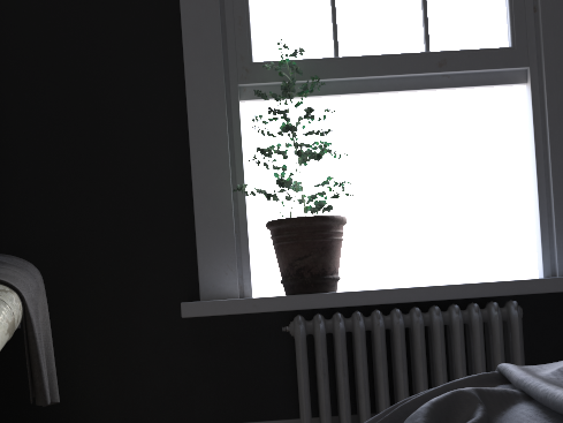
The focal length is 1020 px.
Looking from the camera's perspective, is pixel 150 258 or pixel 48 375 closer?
pixel 48 375

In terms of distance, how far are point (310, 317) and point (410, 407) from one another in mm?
2711

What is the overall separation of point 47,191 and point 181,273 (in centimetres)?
73

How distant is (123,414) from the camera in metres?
4.78

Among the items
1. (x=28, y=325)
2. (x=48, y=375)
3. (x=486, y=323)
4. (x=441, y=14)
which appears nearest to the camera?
(x=28, y=325)

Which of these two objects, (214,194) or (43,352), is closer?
(43,352)

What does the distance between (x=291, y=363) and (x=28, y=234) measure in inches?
54.3

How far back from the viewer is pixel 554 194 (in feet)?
15.5

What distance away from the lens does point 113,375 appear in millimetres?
4796

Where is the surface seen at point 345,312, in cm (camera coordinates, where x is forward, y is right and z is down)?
(482, 31, 48)

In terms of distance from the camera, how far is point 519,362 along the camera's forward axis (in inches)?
174

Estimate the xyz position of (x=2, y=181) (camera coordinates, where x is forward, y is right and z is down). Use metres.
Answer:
(4.87, -1.30, -0.14)

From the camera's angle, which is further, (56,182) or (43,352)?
(56,182)

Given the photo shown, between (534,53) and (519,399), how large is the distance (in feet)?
10.6

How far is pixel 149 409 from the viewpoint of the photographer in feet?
15.7

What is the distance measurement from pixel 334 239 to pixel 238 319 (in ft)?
2.09

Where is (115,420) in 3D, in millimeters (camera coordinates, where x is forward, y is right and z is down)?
(4776, -781, 981)

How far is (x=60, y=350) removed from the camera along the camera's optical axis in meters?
4.81

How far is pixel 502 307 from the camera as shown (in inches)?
190

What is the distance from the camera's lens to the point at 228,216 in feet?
15.5

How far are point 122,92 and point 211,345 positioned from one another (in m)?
1.26

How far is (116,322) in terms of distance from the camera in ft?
15.8

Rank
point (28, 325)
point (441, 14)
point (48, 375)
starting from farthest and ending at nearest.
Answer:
point (441, 14) > point (48, 375) > point (28, 325)
